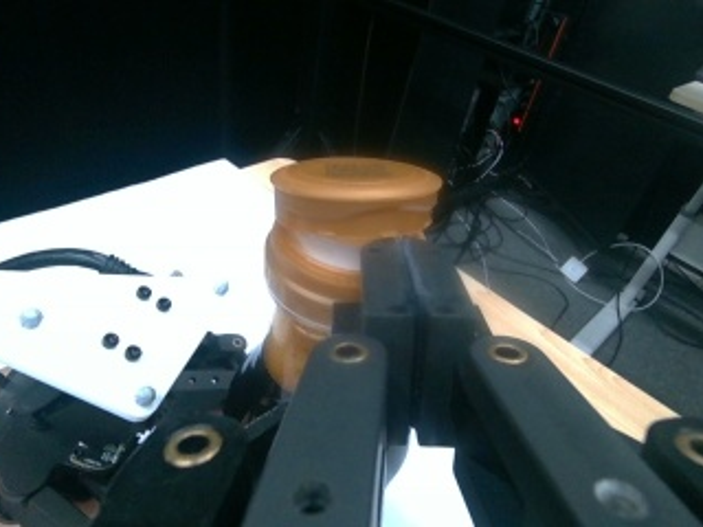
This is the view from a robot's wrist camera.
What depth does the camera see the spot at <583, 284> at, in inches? 63.1 in.
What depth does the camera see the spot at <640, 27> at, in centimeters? 142.7 cm.
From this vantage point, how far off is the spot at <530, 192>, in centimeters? 191.6 cm.
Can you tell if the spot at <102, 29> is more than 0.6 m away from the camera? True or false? True.
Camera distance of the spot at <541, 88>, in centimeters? 175.1 cm.
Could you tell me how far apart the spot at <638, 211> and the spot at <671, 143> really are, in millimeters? 232 mm.
